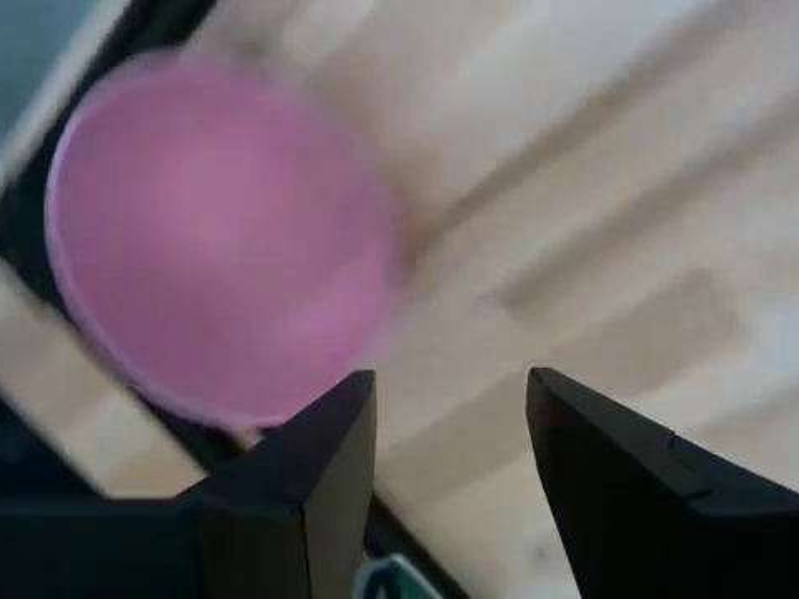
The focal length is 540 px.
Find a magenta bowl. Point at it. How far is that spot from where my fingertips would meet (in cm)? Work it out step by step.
Where the fingertips would meet: pixel (444, 399), depth ≈ 11.0 cm
Magenta bowl: pixel (220, 243), depth ≈ 27.3 cm
Forward = object depth - fingertip depth = 27.3 - 11.0 = 16.3 cm
Right of the fingertips ≈ -9.8 cm
Down from the fingertips ≈ -5.0 cm
Straight-line distance = sqrt(forward^2 + right^2 + down^2) = sqrt(16.3^2 + (-9.8)^2 + (-5.0)^2) = 19.7 cm
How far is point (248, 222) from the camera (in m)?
0.273
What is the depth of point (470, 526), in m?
0.320
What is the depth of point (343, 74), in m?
0.244
